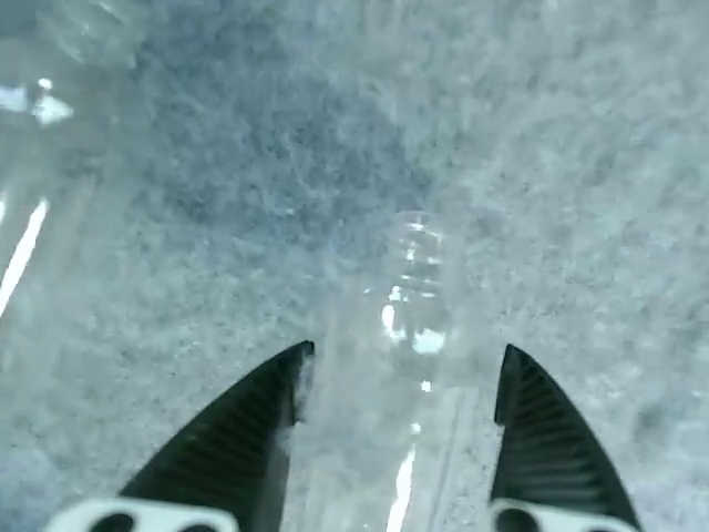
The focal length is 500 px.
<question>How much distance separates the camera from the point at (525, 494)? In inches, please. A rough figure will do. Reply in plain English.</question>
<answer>The distance between the lens and the point at (525, 494) is 3 in.</answer>
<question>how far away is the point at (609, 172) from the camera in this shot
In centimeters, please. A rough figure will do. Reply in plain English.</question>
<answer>The estimated depth of the point at (609, 172) from the camera is 13 cm.</answer>
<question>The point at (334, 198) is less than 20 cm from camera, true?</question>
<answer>Yes</answer>
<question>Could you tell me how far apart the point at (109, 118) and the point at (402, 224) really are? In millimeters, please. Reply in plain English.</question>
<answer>The distance from the point at (109, 118) to the point at (402, 224) is 81 mm.</answer>
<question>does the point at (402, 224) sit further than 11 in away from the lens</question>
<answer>No</answer>
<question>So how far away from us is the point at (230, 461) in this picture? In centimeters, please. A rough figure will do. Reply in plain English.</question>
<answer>The estimated depth of the point at (230, 461) from the camera is 9 cm.</answer>
